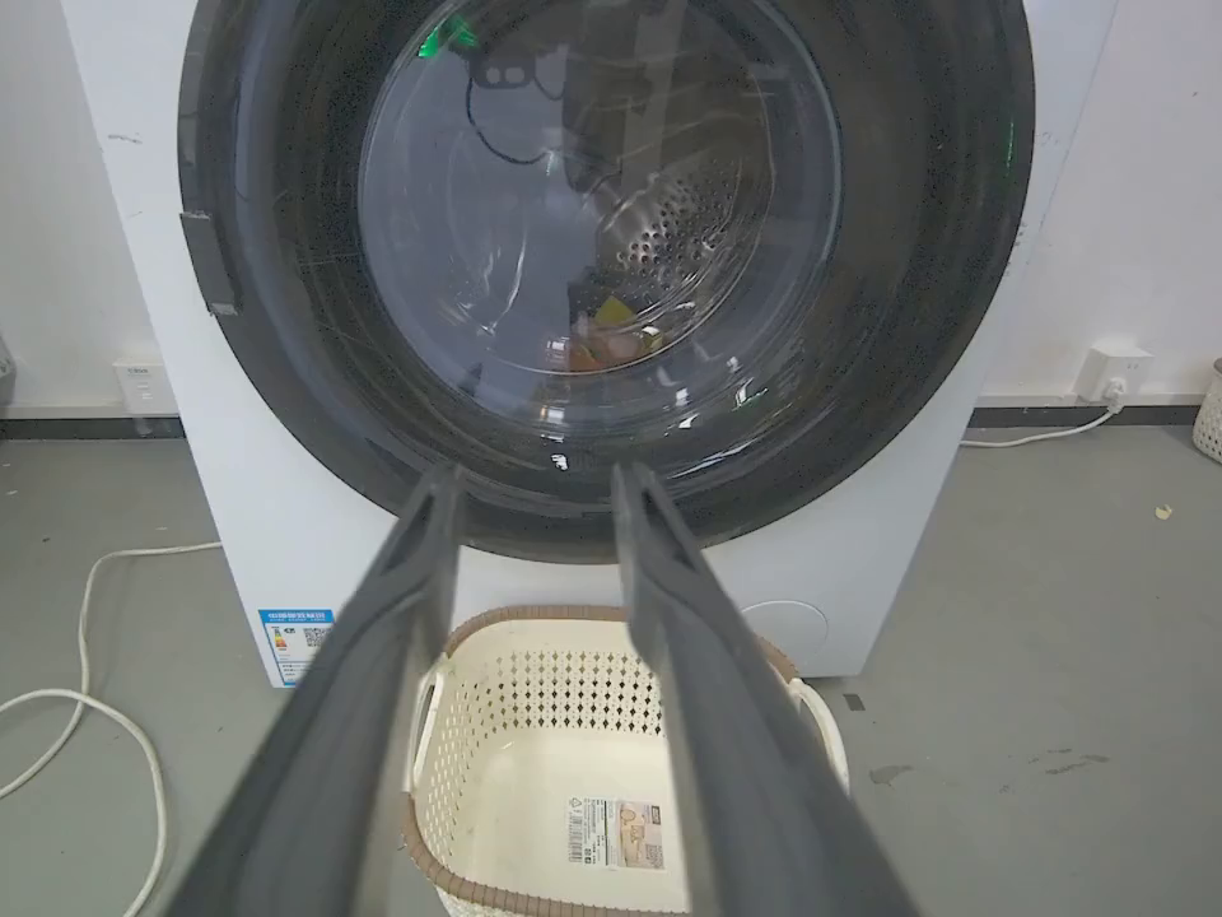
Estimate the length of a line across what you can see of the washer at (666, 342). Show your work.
Real span ≈ 59.8 cm
Edge pixels: (161, 342), (997, 342)
Span in pixels = 997 - 161 = 836 px
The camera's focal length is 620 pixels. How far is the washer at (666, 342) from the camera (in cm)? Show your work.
Distance from the camera = focal length × real span / span in pixels = 620 × 59.8 / 836 = 44.3 cm
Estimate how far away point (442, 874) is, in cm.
37.6
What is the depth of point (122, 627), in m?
0.74
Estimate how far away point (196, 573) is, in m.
0.82
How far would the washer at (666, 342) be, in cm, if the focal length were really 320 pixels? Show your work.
Distance from the camera = focal length × real span / span in pixels = 320 × 59.8 / 836 = 22.9 cm
